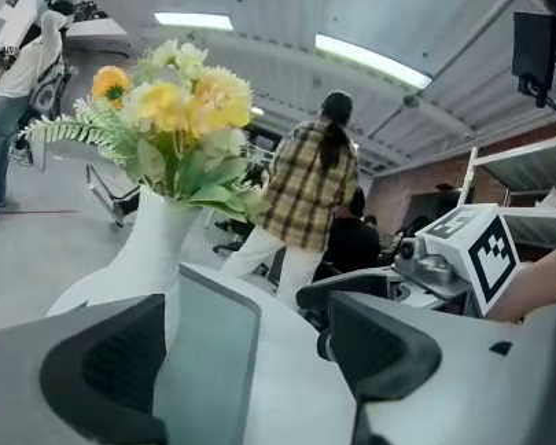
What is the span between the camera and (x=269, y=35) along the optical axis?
214.5 cm

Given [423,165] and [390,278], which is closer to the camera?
[390,278]

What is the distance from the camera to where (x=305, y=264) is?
1.165 metres

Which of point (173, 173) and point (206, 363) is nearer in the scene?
point (173, 173)

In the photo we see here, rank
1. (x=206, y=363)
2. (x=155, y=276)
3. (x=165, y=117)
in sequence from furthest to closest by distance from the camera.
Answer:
(x=206, y=363), (x=155, y=276), (x=165, y=117)

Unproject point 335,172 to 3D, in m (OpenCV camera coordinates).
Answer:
(0.311, -0.261, 1.076)

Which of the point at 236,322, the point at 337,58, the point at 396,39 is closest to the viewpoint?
the point at 236,322

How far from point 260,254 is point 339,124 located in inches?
34.66

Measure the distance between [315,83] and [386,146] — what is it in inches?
90.04

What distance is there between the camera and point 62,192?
1.454 metres

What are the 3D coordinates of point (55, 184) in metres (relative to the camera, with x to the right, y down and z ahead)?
(-2.411, -0.329, 1.478)

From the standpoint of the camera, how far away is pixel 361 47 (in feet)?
4.982

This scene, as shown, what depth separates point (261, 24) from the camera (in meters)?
1.959

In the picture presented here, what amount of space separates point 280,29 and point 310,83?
1.182 metres

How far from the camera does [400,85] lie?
2278 millimetres

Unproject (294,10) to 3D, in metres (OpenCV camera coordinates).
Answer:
(0.276, -2.322, 1.610)

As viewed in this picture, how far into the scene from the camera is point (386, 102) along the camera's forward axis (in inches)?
108.12

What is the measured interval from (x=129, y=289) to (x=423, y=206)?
301.3cm

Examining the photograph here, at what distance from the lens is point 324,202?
1109mm

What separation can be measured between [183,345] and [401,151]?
16.858 ft

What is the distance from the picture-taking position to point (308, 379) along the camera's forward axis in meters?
0.317

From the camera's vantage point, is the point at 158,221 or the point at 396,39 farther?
the point at 396,39

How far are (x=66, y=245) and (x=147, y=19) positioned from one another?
399.1 centimetres
